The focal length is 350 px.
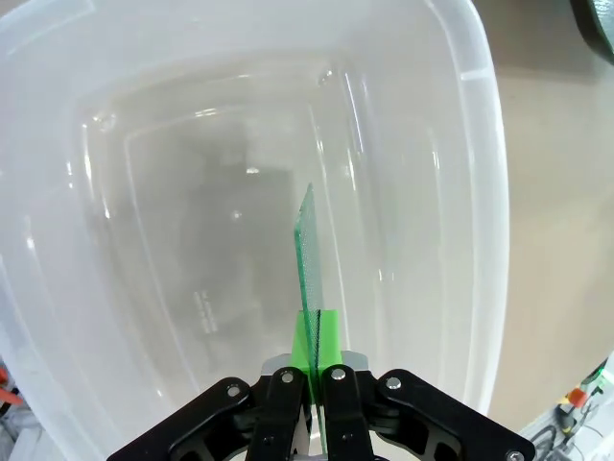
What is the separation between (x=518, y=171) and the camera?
259 mm

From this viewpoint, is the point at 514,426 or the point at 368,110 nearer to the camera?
the point at 368,110

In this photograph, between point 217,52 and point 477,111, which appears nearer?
point 477,111

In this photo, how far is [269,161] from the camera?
0.670 ft

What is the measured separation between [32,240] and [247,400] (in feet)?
0.522

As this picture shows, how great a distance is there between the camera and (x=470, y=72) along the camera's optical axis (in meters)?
0.120

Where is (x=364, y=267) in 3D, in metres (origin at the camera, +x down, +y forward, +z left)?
(0.022, 0.237, -0.040)

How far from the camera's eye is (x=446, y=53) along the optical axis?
12.5 centimetres

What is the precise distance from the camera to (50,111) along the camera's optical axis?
0.158 metres

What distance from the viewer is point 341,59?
199 millimetres

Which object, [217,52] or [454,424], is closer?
[454,424]

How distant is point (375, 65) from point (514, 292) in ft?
0.804

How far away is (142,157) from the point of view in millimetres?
184

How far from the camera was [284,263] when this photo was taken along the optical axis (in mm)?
222

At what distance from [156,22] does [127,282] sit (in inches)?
6.34

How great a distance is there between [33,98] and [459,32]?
0.232m

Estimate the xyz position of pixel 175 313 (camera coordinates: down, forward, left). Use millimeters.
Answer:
(50, 211, 85)
